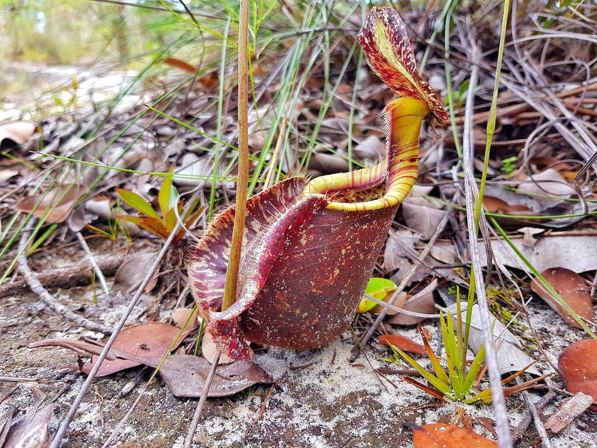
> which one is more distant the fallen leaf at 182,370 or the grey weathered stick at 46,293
grey weathered stick
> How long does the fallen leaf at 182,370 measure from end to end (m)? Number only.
0.105
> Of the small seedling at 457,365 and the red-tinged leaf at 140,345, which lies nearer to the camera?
small seedling
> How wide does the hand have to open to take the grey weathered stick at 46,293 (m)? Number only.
0.005
